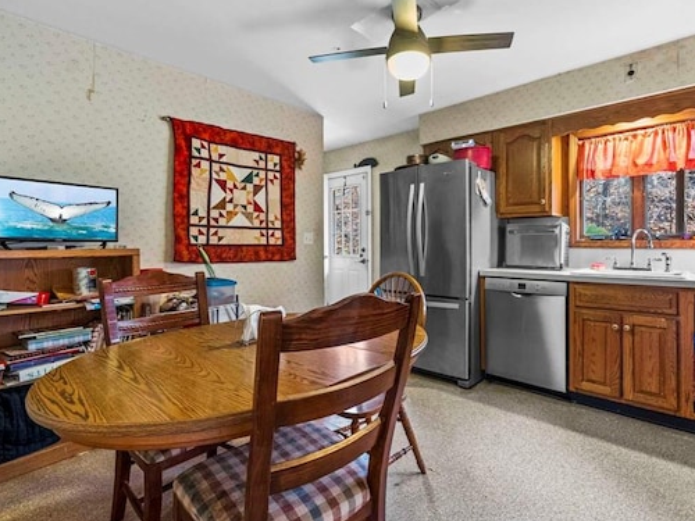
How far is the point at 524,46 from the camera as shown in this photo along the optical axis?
2444 mm

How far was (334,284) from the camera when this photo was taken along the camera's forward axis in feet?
18.3

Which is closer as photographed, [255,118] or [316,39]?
[316,39]

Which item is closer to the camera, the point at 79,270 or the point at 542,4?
the point at 542,4

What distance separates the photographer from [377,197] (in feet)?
16.5

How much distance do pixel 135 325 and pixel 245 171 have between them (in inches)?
78.5

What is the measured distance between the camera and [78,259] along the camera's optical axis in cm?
250

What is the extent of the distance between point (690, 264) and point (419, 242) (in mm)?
1970

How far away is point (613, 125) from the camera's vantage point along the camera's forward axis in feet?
9.01

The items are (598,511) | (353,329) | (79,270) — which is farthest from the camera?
(79,270)

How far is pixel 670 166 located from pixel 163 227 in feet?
12.3

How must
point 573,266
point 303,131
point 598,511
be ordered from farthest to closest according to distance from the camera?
1. point 303,131
2. point 573,266
3. point 598,511

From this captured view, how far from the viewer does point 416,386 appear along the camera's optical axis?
3.06 m

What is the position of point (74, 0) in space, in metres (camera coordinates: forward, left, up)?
(2.20, 1.48, 1.43)

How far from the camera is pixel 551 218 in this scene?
121 inches

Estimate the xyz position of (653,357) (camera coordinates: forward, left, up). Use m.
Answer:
(2.21, -1.91, -0.60)

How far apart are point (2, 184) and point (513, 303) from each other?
10.6 feet

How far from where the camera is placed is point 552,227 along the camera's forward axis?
115 inches

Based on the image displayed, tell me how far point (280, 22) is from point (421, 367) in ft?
9.13

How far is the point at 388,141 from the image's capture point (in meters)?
4.81

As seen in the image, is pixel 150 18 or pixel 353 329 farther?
pixel 150 18

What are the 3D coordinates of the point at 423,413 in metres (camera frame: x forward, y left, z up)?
(2.56, -0.52, -1.03)

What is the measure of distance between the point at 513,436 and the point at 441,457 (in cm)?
50
